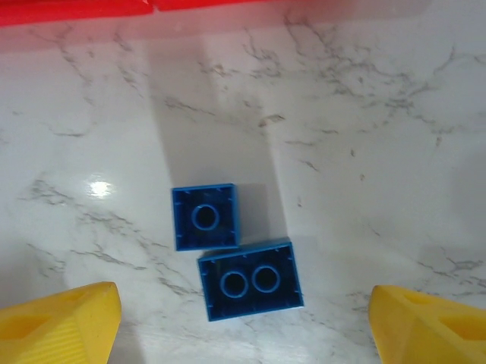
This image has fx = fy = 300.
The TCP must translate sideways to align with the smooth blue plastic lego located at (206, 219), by 2.0 cm left.
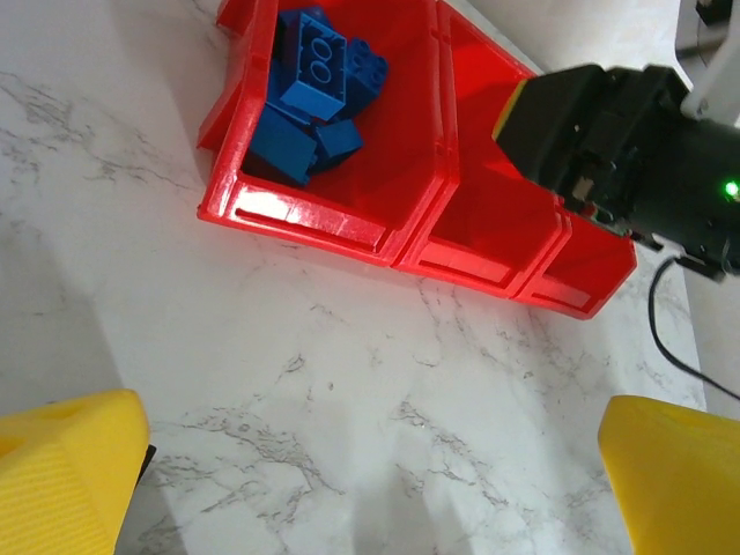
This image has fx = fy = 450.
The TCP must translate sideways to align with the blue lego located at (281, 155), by 5.2 cm left.
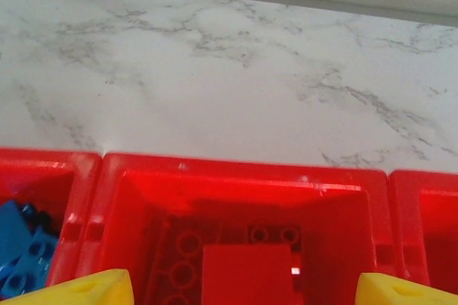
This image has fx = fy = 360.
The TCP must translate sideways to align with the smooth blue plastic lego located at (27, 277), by 10.1 cm left.
